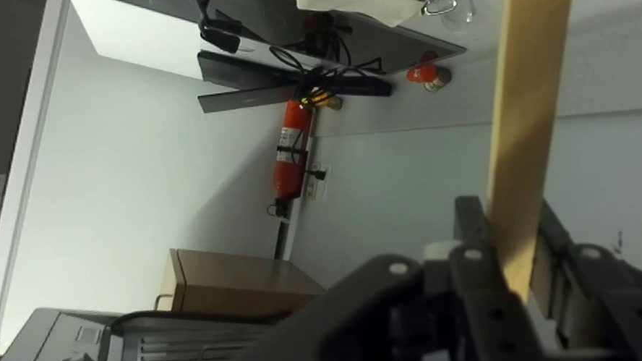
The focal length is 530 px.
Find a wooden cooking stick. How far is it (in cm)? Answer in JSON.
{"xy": [518, 194], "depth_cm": 13.9}
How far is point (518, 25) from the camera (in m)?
0.122
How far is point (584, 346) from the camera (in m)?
0.112
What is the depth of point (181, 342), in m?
1.000
